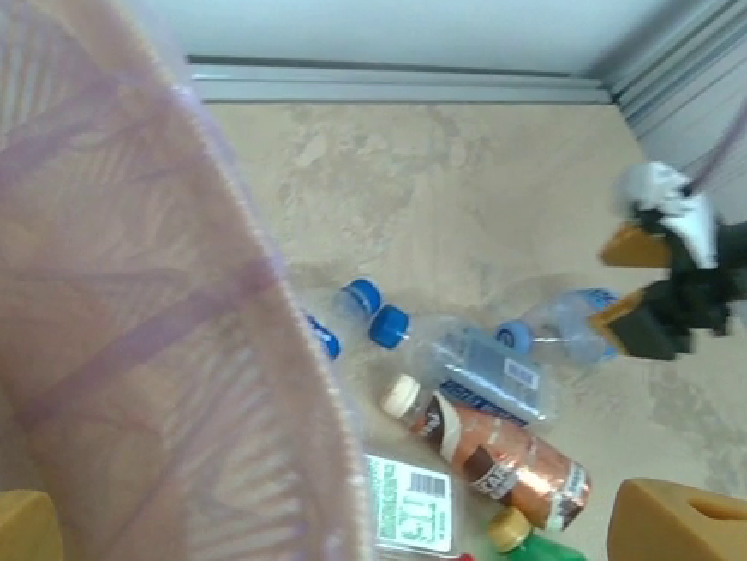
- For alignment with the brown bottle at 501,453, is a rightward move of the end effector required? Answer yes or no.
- yes
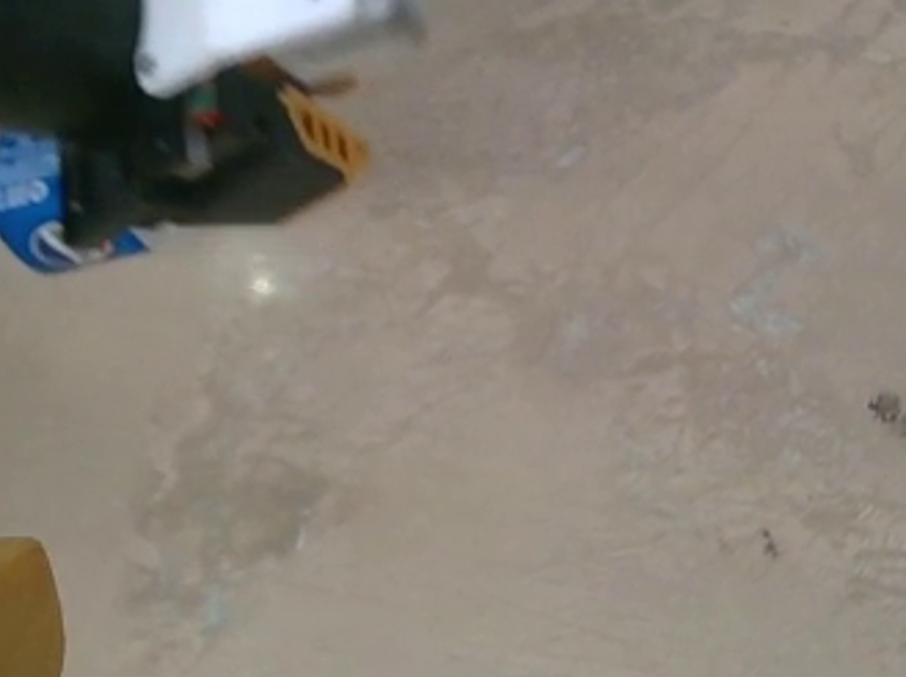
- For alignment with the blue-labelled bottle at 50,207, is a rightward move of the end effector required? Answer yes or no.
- no
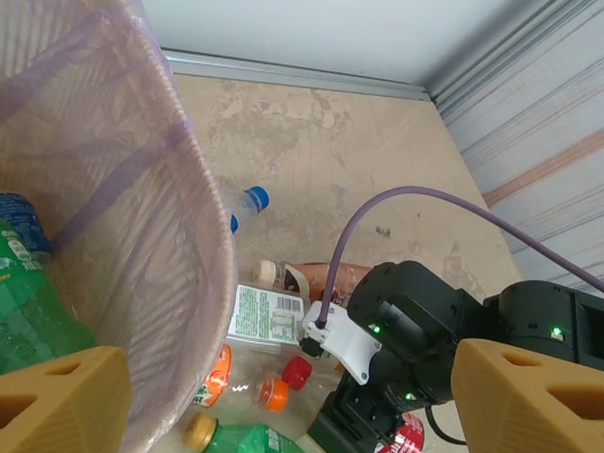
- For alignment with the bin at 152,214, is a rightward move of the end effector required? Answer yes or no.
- no
